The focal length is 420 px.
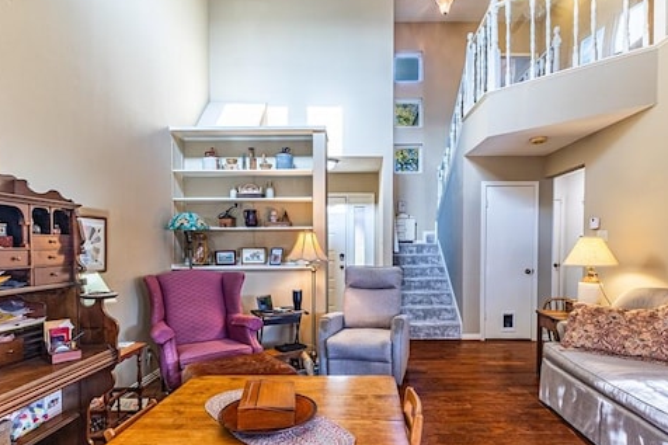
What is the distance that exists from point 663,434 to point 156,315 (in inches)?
136

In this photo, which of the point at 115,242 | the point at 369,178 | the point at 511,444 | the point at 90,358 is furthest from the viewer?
the point at 369,178

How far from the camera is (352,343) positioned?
361cm

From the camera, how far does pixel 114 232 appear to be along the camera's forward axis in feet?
10.9

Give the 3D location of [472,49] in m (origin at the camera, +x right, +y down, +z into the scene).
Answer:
(1.66, -2.08, 4.87)

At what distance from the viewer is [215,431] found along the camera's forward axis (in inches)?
59.4

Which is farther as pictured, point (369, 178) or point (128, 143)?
point (369, 178)

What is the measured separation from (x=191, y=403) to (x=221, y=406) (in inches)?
6.1

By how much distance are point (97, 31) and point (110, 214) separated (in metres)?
1.36

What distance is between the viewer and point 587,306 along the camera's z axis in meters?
3.08

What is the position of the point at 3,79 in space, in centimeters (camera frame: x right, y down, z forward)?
(-178, -78, 229)

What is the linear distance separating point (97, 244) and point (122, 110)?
3.76 ft

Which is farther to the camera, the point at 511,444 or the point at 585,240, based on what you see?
the point at 585,240

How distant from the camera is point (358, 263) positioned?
22.4ft

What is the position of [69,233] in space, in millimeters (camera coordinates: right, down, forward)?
(-1451, 58, 2347)

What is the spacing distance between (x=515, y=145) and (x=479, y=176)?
715mm

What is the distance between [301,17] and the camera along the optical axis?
523 cm

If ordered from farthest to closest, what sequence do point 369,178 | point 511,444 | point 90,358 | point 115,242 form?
1. point 369,178
2. point 115,242
3. point 511,444
4. point 90,358

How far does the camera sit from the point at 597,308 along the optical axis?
119 inches

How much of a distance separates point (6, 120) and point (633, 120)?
177 inches

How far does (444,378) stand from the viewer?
389cm

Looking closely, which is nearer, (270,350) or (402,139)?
(270,350)

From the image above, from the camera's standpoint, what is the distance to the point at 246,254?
15.0 feet
